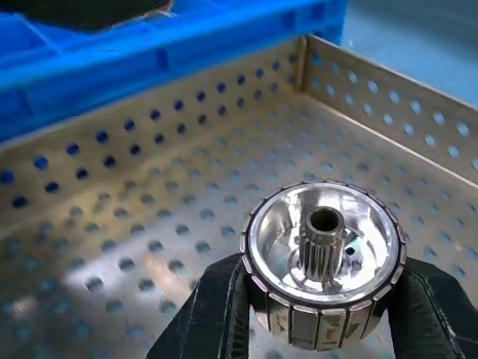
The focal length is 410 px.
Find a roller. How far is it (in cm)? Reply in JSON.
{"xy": [322, 265], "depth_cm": 8.3}
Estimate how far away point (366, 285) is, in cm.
7.9
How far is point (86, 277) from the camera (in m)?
0.173
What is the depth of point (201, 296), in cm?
7.9
